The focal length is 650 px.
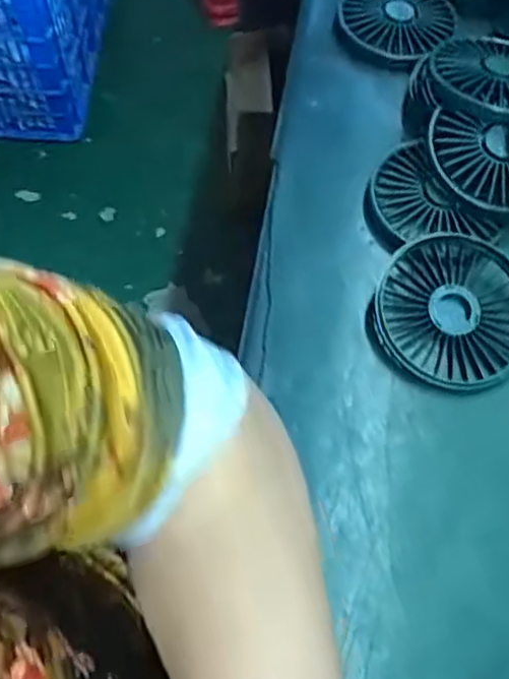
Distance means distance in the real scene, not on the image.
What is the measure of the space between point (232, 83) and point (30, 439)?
113.8cm

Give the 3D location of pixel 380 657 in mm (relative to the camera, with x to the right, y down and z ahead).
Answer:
(56, 140, 296)

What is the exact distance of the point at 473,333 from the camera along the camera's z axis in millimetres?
354

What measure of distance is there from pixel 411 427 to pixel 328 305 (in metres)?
0.082

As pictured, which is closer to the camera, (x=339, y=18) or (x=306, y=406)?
(x=306, y=406)

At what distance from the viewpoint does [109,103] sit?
1.280 meters

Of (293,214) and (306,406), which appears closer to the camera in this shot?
(306,406)

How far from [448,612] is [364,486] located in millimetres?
68

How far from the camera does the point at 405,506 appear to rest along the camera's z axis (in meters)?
0.324

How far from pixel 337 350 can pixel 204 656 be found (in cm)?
17.9

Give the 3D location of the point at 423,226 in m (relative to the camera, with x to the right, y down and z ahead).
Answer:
(0.102, -0.068, 0.383)

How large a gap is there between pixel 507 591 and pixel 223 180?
1.024 metres

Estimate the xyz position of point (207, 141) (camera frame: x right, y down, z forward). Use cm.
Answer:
(-8.9, -38.2, 125.0)

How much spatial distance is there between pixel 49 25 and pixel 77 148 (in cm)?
25.1

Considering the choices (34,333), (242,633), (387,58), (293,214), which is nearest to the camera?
(34,333)

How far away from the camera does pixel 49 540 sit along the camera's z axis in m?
0.218

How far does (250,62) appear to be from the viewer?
116.7 centimetres

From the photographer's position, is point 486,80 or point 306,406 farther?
point 486,80

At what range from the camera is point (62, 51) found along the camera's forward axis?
1153mm

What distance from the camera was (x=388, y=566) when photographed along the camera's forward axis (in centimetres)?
31.2

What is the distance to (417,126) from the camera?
0.409m

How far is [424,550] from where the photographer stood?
316 millimetres

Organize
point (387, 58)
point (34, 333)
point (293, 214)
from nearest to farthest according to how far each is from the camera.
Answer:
point (34, 333) < point (293, 214) < point (387, 58)
